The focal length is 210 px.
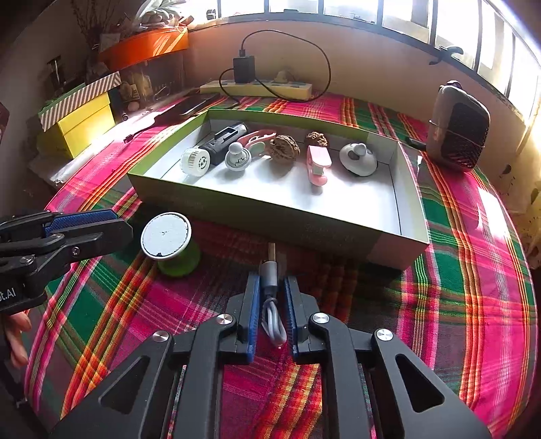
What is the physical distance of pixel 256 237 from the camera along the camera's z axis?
5.99 inches

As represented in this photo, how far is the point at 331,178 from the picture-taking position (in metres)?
0.20

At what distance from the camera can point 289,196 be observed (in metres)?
0.18

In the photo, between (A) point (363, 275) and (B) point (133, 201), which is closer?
(A) point (363, 275)

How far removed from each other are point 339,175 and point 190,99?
37.0cm

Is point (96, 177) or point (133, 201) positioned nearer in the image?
point (133, 201)

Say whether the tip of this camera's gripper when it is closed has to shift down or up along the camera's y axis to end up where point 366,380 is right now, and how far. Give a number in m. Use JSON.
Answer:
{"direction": "down", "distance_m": 0.021}

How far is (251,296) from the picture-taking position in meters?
0.09

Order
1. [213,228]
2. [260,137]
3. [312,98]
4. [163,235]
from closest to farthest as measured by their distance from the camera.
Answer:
[163,235] < [213,228] < [260,137] < [312,98]

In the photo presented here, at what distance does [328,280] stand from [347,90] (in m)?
0.50

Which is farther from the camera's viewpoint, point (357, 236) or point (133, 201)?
point (133, 201)

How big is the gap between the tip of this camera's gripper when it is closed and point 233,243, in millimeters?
41

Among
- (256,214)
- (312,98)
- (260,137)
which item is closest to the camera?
(256,214)

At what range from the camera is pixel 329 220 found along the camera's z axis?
0.387 ft

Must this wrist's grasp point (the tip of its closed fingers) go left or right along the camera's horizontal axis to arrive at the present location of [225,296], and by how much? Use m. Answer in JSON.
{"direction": "left", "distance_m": 0.029}

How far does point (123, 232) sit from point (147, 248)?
1.8 cm

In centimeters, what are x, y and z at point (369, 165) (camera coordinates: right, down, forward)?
(10.4, -6.3, 19.2)

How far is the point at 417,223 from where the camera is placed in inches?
4.95

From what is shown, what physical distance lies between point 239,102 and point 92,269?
1.231 ft

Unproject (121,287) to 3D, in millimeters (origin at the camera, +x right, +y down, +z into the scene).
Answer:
(-110, 46, 123)

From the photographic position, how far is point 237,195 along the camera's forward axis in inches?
4.99

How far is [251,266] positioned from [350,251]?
0.223 ft

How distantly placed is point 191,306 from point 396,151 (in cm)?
24.5

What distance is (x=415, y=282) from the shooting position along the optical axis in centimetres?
12.4

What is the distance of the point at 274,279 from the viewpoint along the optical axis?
0.11 meters

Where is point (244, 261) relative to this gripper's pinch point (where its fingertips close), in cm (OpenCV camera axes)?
(-1.8, -1.3, 1.1)

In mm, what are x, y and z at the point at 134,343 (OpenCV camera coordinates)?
(-87, 76, 98)
